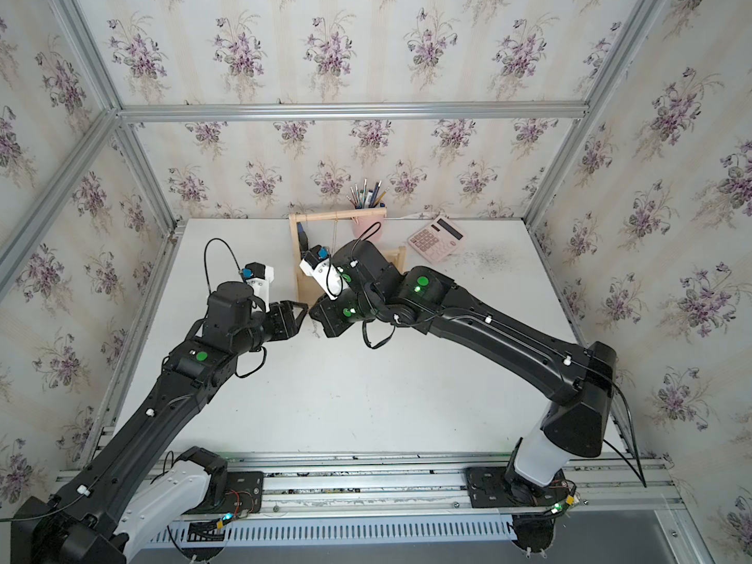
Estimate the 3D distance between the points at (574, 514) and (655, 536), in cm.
15.7
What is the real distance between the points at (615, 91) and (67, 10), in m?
1.23
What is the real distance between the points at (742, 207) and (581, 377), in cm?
51.0
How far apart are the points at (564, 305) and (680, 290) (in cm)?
35.1
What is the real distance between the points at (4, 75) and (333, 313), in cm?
70.2
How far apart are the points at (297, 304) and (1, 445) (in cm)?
55.3
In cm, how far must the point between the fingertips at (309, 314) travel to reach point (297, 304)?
2.9
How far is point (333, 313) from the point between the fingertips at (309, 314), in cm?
10.2
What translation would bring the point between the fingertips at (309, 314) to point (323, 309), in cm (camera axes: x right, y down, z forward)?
3.1, -2.3, -10.3
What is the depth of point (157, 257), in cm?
118.4
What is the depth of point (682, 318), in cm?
74.9
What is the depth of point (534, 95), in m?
0.97
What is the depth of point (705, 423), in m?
0.70
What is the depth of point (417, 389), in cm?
88.2
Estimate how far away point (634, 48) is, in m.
0.84
